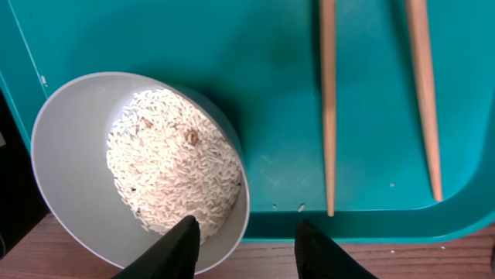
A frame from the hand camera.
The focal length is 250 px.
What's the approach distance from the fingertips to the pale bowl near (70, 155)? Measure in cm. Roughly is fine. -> 6 cm
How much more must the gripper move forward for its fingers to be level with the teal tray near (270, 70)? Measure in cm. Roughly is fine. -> 8 cm
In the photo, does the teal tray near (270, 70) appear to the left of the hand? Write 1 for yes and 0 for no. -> 0
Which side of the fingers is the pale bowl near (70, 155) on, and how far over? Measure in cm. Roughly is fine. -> Left: 11 cm
